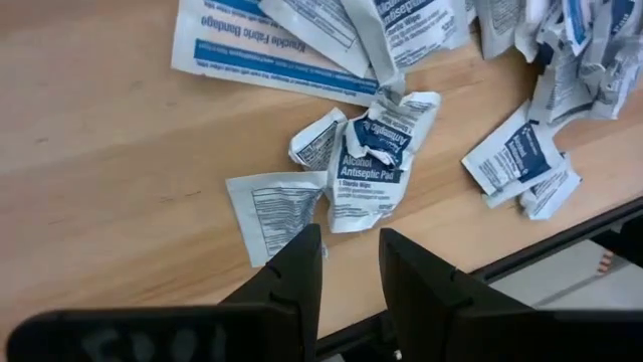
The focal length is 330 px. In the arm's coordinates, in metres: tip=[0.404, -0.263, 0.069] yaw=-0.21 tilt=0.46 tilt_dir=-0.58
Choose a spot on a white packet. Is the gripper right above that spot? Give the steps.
White packet: at (269, 210)
Going straight down, the gripper lands at: (305, 183)
Error right in the image ≈ -0.017 m
Error up in the image ≈ -0.012 m
Image right, in the arm's axes = (cos(yaw), sin(yaw)) = (cos(-0.21), sin(-0.21)) = (0.978, -0.208)
Image up, in the arm's axes = (-sin(yaw), cos(yaw)) = (0.208, 0.978)
Move = error right × image right + error up × image up = -0.017 × (0.978, -0.208) + (-0.012) × (0.208, 0.978) = (-0.019, -0.008) m
Target = tip + move = (0.404, -0.263) + (-0.019, -0.008) = (0.385, -0.271) m
Length of the move = √((-0.019)² + (-0.008)²) = 0.021 m
Lined up (within 0.02 m)? 0.021 ≥ 0.02, so no
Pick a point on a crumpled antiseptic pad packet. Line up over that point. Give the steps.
Crumpled antiseptic pad packet: at (377, 162)
Going straight down, the gripper lands at: (305, 183)
Error right in the image ≈ 0.036 m
Error up in the image ≈ 0.003 m
Image right, in the arm's axes = (cos(yaw), sin(yaw)) = (cos(-0.21), sin(-0.21)) = (0.978, -0.208)
Image up, in the arm's axes = (-sin(yaw), cos(yaw)) = (0.208, 0.978)
Move = error right × image right + error up × image up = 0.036 × (0.978, -0.208) + 0.003 × (0.208, 0.978) = (0.036, -0.005) m
Target = tip + move = (0.404, -0.263) + (0.036, -0.005) = (0.440, -0.268) m
Length of the move = √(0.036² + (-0.005)²) = 0.036 m
Lined up before moving (within 0.02 m)? 0.036 ≥ 0.02, so no
